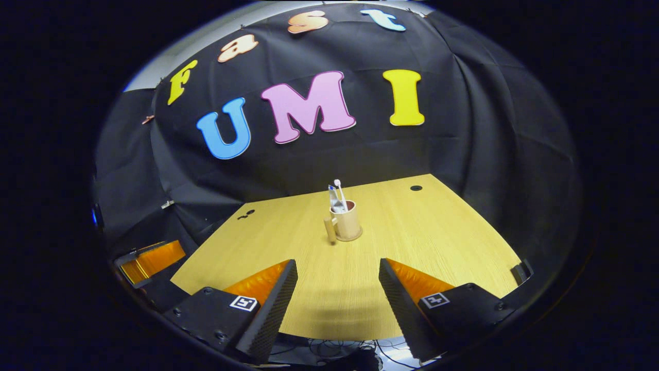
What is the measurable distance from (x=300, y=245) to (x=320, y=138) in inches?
19.28

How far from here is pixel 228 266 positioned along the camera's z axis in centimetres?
41.0

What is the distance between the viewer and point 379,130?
0.657 meters

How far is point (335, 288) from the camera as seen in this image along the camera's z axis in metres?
0.293

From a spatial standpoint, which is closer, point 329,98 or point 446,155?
point 329,98

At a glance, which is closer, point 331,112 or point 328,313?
point 328,313

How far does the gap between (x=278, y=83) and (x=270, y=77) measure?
0.057 meters

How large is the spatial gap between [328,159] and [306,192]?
23.7cm

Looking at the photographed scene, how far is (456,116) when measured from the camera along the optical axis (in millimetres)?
550

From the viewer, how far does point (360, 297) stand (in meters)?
0.259

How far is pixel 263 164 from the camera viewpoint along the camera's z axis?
760 millimetres

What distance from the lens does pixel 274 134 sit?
26.35 inches

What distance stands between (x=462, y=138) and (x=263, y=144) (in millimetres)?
966

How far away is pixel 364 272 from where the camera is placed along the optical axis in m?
0.318

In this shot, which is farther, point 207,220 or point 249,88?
point 207,220

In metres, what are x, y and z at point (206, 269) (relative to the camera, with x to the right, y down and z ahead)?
(-0.434, 0.316, 0.393)

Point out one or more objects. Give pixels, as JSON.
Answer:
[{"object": "toothbrush", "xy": [338, 184]}]

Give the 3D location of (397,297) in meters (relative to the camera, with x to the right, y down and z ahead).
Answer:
(0.046, 0.082, 0.084)
